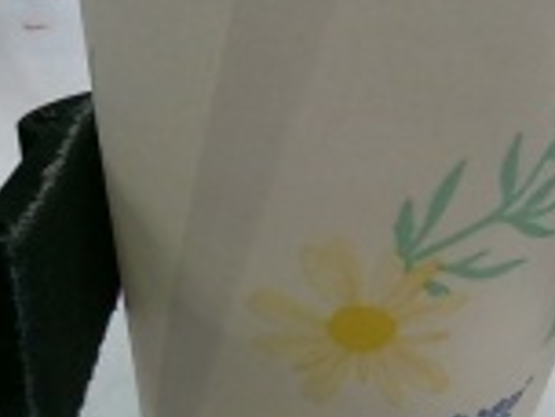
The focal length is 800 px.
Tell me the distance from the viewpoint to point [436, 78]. 60mm
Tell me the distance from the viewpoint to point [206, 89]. 66mm
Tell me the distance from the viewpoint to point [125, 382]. 196mm
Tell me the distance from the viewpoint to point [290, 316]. 73mm
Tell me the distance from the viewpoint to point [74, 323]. 85mm
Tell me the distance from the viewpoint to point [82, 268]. 85mm
